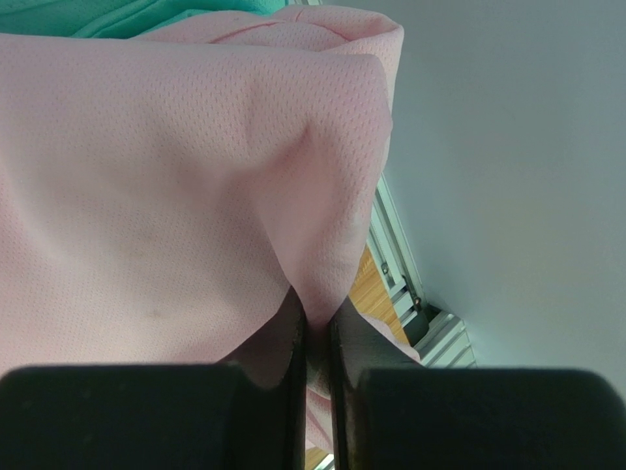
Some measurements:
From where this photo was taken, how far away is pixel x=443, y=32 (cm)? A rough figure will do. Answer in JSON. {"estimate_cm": 27}
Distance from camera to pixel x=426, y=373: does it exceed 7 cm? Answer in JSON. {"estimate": false}
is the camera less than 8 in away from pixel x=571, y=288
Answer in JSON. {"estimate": false}
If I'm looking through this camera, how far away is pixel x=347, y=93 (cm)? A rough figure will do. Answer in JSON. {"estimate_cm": 10}
